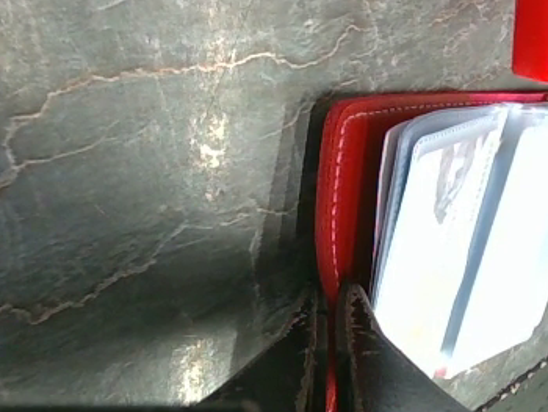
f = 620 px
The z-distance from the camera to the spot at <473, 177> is 160 mm.
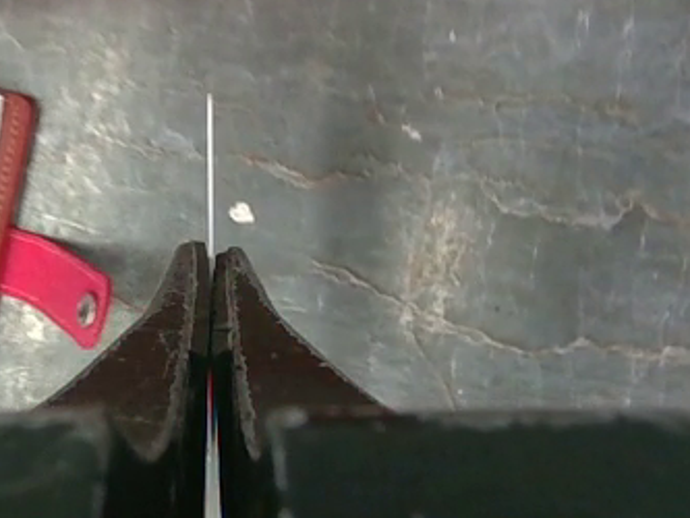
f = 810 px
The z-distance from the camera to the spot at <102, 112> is 239 mm.
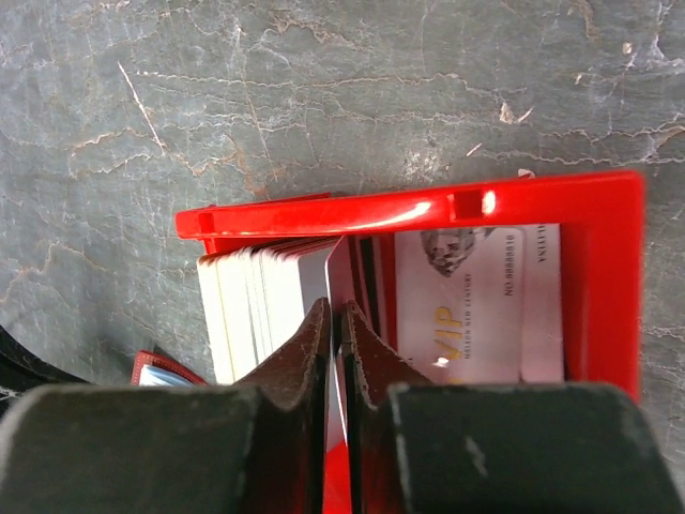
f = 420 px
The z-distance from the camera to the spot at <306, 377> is 82 mm.
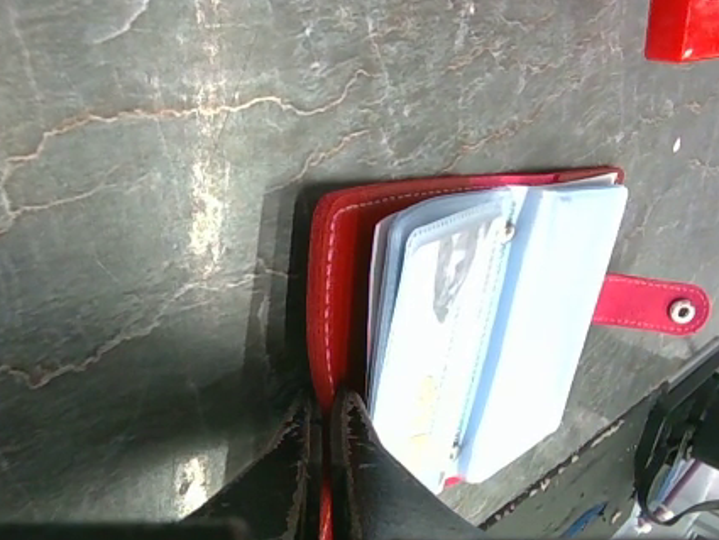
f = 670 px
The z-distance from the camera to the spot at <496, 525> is 277 mm.
